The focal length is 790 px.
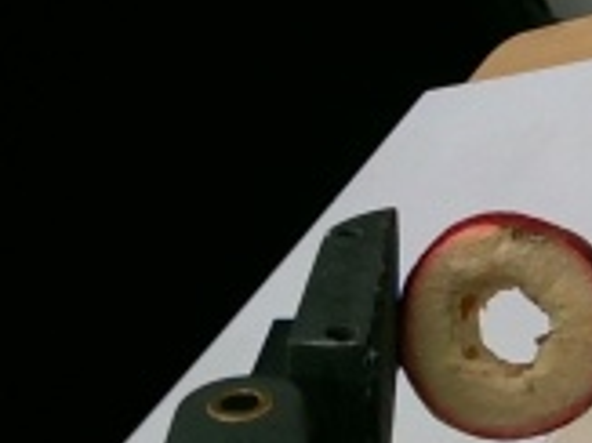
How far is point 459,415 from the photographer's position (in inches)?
3.61

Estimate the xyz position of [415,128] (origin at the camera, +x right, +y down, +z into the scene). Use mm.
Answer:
(94, -71, 603)

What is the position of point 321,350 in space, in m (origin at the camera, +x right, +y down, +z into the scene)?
(0.003, 0.012, 0.074)

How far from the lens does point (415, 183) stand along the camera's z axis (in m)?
0.528

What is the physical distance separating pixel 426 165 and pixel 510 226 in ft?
1.494

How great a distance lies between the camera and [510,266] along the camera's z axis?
9.0 centimetres

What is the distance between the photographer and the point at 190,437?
68 mm

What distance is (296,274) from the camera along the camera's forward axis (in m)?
0.551

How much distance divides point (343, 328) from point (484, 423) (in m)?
0.026

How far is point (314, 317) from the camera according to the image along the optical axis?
7.9cm

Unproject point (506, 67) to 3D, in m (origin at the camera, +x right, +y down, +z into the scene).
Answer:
(0.163, -0.120, 0.594)

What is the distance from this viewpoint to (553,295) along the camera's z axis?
89mm

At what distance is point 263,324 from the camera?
20.78 inches

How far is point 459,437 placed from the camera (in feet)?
1.040

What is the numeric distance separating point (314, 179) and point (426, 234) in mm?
931
